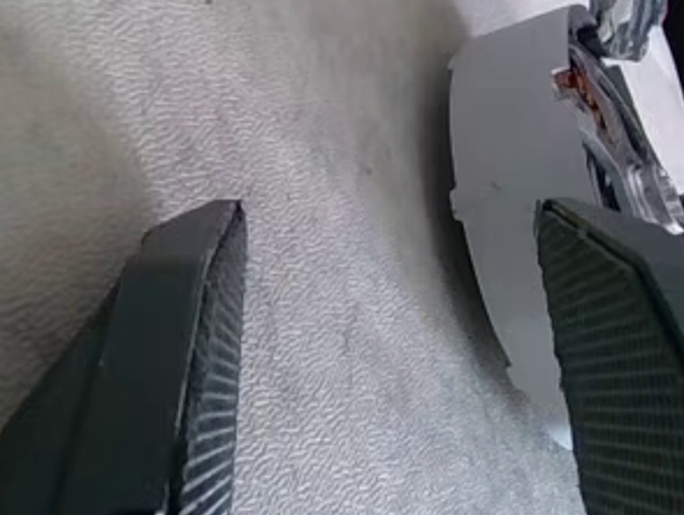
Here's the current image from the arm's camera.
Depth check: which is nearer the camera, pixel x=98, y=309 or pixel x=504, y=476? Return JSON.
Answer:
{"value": "pixel x=98, y=309"}
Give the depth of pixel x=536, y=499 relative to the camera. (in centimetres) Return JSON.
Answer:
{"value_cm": 18.6}
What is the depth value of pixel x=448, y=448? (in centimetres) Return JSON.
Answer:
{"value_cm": 15.9}
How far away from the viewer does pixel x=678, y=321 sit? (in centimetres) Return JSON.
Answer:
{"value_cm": 7.3}
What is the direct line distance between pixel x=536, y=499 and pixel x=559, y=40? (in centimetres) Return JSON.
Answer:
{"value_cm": 9.0}
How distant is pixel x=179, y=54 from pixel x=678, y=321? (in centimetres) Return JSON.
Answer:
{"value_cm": 6.9}
